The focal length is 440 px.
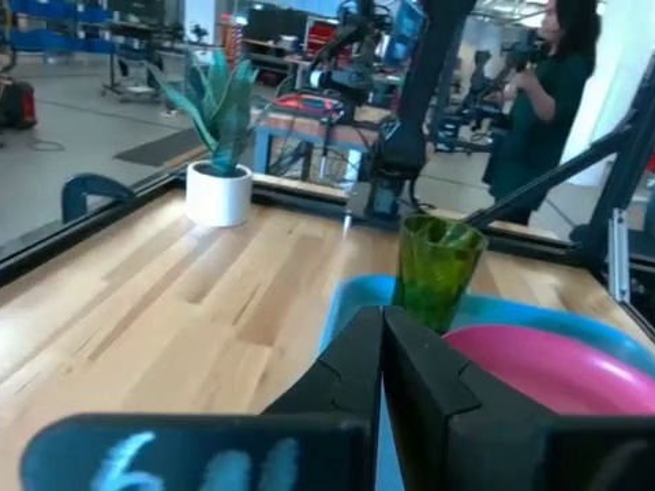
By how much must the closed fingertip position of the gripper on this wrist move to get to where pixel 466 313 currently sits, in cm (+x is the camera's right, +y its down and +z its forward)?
(15.6, 6.3, 42.6)

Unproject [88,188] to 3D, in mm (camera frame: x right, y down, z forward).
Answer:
(-340, -80, 638)

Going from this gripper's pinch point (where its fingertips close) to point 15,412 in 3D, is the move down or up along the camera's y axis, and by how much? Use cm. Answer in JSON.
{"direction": "down", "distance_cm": 9.7}

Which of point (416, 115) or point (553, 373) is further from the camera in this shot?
point (416, 115)

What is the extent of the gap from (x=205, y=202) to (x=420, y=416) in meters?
0.620

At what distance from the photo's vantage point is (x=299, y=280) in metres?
0.555

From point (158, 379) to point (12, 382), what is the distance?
0.339 feet

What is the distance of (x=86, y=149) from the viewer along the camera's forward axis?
368.9 centimetres

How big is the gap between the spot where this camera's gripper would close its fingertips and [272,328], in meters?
0.358

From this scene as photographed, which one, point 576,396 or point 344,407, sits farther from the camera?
point 576,396

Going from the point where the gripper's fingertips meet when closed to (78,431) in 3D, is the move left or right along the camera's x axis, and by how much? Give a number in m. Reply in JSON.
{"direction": "left", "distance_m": 0.034}

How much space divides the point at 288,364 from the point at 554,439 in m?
0.385

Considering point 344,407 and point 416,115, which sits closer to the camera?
point 344,407

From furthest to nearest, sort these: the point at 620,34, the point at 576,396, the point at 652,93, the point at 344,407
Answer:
the point at 620,34, the point at 652,93, the point at 576,396, the point at 344,407

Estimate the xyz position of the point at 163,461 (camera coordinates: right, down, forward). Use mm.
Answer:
(-14, 18, 37)

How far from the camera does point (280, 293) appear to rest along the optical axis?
0.516 meters

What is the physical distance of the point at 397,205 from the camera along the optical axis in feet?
2.514

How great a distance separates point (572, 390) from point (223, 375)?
1.096 ft

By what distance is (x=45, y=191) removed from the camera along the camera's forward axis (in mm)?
2839

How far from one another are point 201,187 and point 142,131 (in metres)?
4.192

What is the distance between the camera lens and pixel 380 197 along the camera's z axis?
0.760 m

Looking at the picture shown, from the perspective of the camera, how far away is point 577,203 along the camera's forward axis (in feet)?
11.559

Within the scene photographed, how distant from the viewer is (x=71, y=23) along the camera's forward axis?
14.175 ft

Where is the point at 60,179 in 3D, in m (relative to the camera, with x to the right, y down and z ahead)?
(-1.819, -0.452, 3.073)

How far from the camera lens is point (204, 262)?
557 mm

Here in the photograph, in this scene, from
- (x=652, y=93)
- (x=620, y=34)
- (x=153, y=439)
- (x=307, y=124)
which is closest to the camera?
(x=153, y=439)

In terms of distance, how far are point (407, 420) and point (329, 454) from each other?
0.159ft
